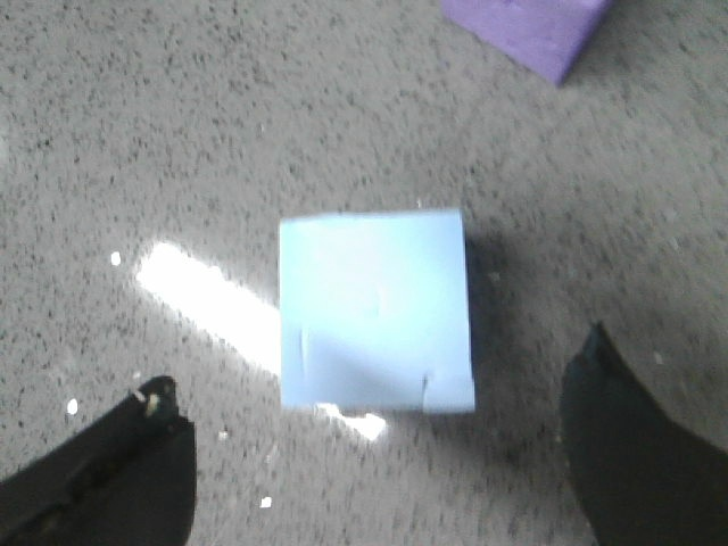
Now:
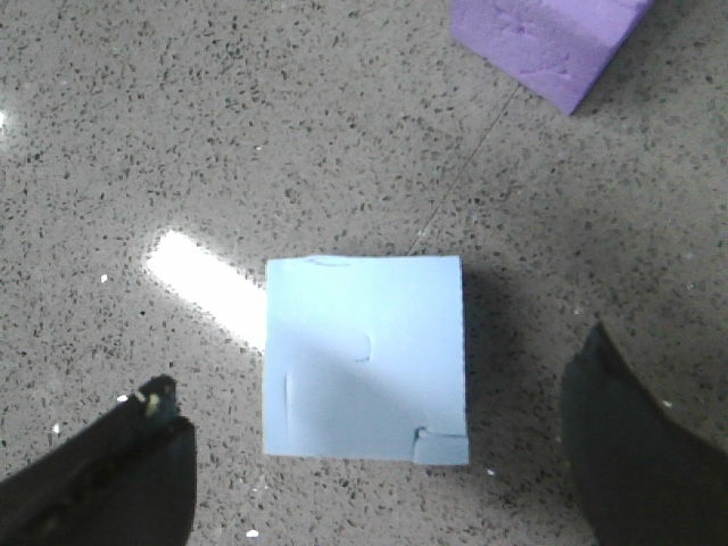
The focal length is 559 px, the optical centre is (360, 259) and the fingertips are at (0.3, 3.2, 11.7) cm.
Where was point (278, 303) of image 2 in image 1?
[291, 260]
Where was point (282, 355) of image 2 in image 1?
[297, 310]
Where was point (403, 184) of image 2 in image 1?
[402, 157]
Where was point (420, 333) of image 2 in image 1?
[425, 285]
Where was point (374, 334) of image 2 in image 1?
[383, 287]
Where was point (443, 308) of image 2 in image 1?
[446, 260]
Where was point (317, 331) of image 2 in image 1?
[329, 286]
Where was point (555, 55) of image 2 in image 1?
[542, 24]
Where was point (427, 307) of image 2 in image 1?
[430, 260]
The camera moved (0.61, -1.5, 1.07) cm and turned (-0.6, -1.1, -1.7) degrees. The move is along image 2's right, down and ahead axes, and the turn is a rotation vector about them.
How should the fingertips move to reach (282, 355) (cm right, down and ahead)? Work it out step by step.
In image 1: (297, 310)
Lens distortion: small
Without the rotation = (297, 310) rotated by (0.6, 1.1, 1.7) degrees = (307, 302)
Disparity in y = 302 - 355 = -53 px
Pixels from centre = 302 - 259 = 43 px
Depth = (focal length * move down - pixels from centre * move ahead) / disparity = (559 * (-1.5) - 43 * 1.07) / (-53) = (-838.5 - 46.01) / (-53) = -884.51 / (-53) = 16.7 cm
Right of the camera = (x - centre x) * depth / focal length = (282 - 360) * 16.7 / 559 = -2.3 cm
Down from the camera = (y - centre y) * depth / focal length = (355 - 259) * 16.7 / 559 = 2.9 cm
Offset = (right, down, depth) - fingertips = (-2.3, 2.9, 16.7) - (0.3, 3.2, 11.7) = (-2.6, -0.3, 5.0) cm
Would the fingertips close on that exact spot? no
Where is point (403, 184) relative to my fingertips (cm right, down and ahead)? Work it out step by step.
In image 1: (402, 157)
Lens distortion: small
Without the rotation = (402, 157) rotated by (0.6, 1.1, 1.7) degrees = (416, 152)
Disparity in y = 152 - 184 = -32 px
Pixels from centre = 152 - 259 = -107 px
Depth = (focal length * move down - pixels from centre * move ahead) / disparity = (559 * (-1.5) - (-107) * 1.07) / (-32) = (-838.5 - (-114.49)) / (-32) = -724.01 / (-32) = 22.6 cm
Right of the camera = (x - centre x) * depth / focal length = (403 - 360) * 22.6 / 559 = 1.7 cm
Down from the camera = (y - centre y) * depth / focal length = (184 - 259) * 22.6 / 559 = -3.0 cm
Offset = (right, down, depth) - fingertips = (1.7, -3.0, 22.6) - (0.3, 3.2, 11.7) = (1.4, -6.2, 10.9) cm
Would the fingertips close on that exact spot? no
